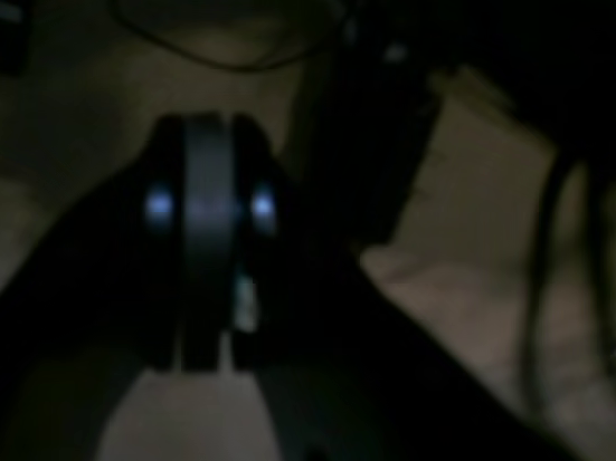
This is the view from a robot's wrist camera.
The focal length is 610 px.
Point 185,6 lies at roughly 65.7 cm from the camera.
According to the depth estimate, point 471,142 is 77.8 cm from the camera.
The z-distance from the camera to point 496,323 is 91.0 cm.
